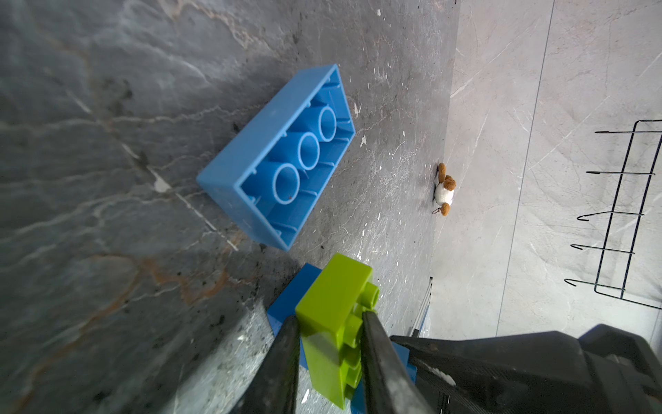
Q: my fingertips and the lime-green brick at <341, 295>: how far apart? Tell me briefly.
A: The lime-green brick at <341, 295> is 0.6 inches away.
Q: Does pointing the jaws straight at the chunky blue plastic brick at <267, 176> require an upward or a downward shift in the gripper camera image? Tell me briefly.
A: Move the hand up.
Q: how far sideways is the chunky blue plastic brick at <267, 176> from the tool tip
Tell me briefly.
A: I'd say 0.8 inches left.
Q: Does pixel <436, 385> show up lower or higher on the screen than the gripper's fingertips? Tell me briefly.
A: In the camera image, pixel <436, 385> appears lower than the gripper's fingertips.
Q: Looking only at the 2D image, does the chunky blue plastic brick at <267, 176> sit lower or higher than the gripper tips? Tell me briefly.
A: In the 2D image, the chunky blue plastic brick at <267, 176> appears higher than the gripper tips.
